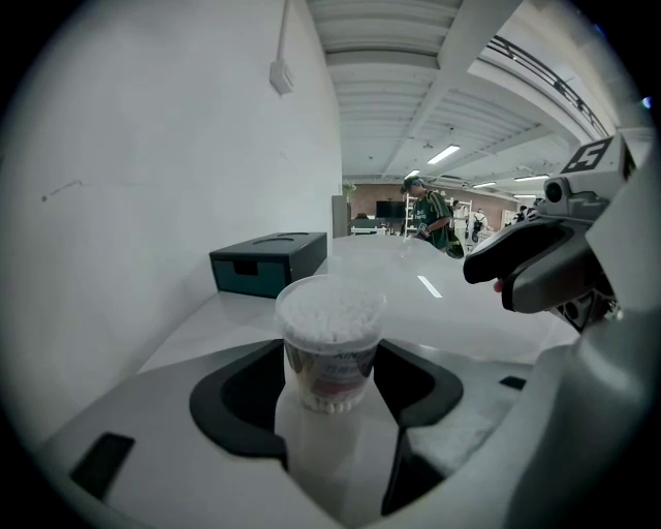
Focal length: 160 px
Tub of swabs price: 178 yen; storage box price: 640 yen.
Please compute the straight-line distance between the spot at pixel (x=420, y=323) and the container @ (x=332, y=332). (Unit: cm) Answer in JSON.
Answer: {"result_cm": 15.5}
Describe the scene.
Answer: A clear tub full of white-tipped swabs stands on a glossy white table between dark gripper jaws, with a dark teal box behind it by a white wall. Another robotic gripper is on the right. In the background, a person in a green top and a cap stands in a large room with ceiling lights.
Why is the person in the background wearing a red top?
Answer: The person's top is green, not red.
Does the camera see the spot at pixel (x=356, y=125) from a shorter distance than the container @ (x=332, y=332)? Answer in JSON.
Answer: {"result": false}
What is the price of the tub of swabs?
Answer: 178 yen
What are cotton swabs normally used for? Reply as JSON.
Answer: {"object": "cotton swabs", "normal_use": "cleaning small areas or applying makeup and ointment"}
